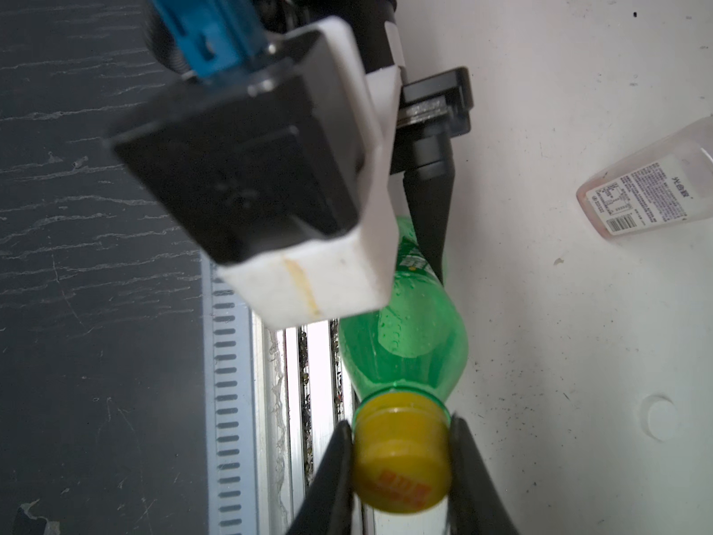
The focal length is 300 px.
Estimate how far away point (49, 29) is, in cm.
27.3
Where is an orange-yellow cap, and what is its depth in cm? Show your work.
Position in the image: (401, 468)
Opposite edges: (354, 452), (448, 452)
Span in the image = 448 - 354 = 94 px
Real span ~ 2.6 cm
Distance = focal length * real span / span in the image = 300 * 2.6 / 94 = 8.3 cm
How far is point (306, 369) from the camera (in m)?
0.290
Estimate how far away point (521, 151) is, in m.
0.330
